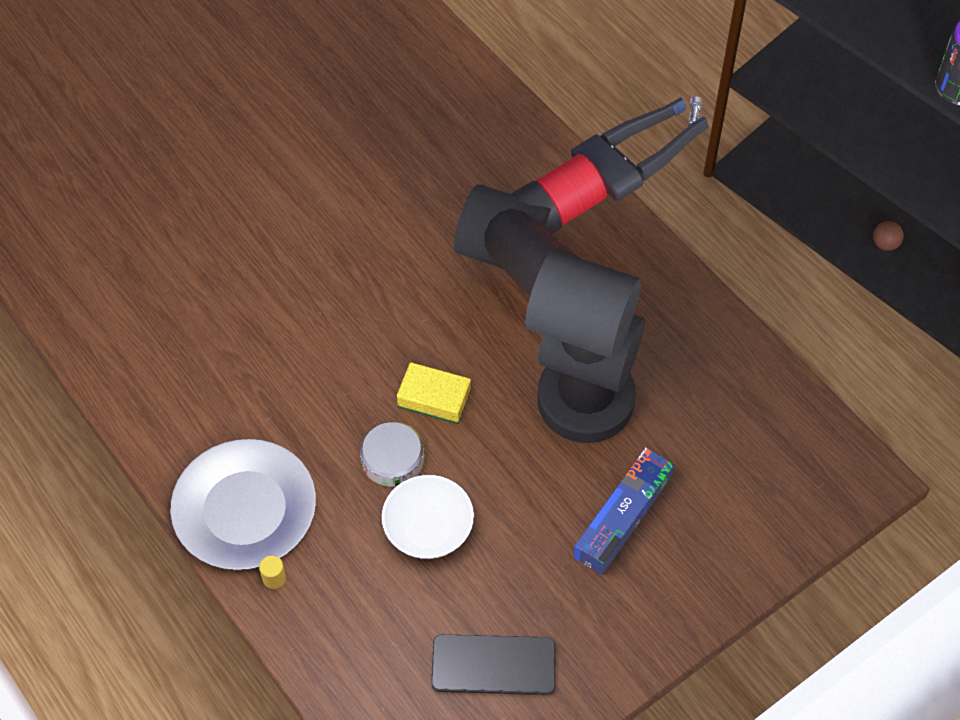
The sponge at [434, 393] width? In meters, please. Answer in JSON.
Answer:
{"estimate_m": 0.06}
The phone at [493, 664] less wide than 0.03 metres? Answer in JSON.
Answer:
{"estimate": false}
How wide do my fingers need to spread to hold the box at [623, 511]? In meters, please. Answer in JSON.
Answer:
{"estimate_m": 0.05}
